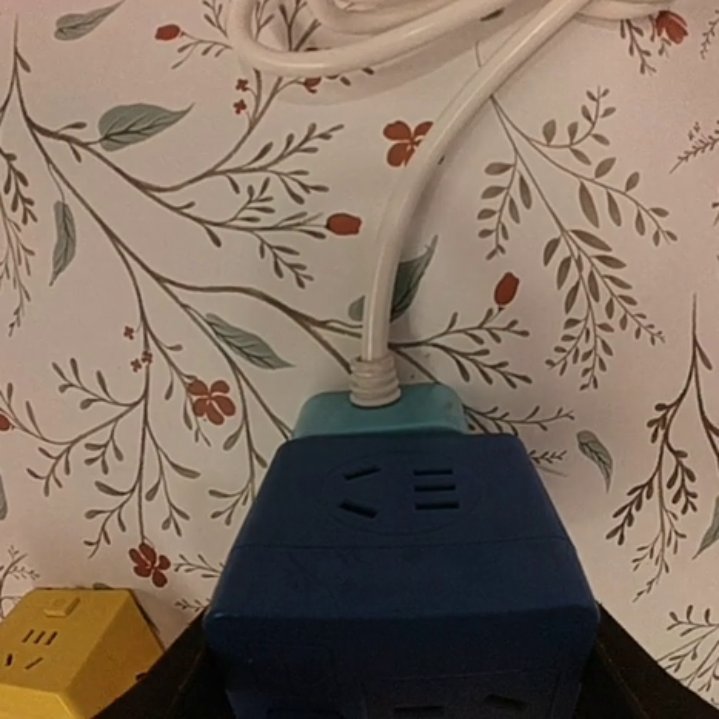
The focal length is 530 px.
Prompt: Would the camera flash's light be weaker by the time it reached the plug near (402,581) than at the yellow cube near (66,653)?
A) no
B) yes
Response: A

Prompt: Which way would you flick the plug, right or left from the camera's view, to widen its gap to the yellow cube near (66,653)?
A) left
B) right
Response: B

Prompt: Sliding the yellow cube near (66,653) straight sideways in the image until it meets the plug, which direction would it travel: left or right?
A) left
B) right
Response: B

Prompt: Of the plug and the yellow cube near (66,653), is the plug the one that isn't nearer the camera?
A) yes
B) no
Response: B

